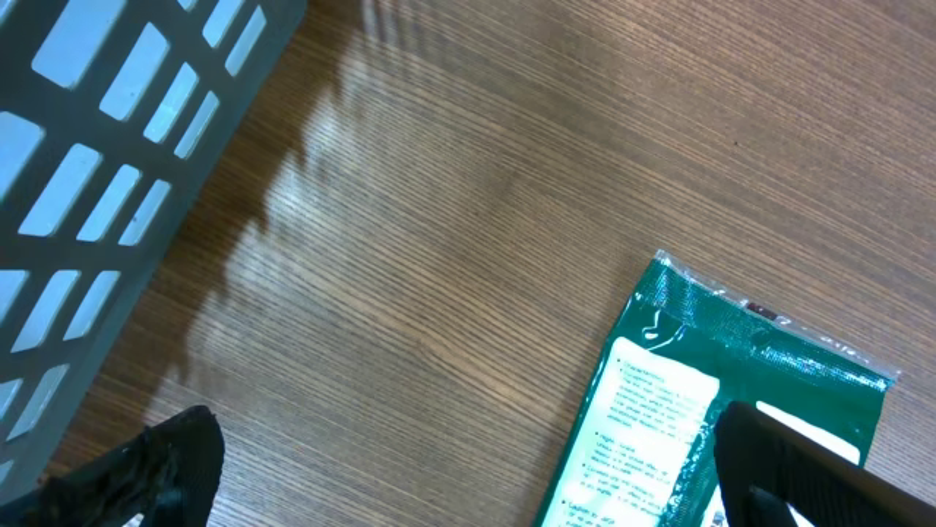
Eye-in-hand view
- pointing line of jaws within 2 in of the packet
- nope
- From the camera, how far is the packet?
- Roughly 9.1 in.
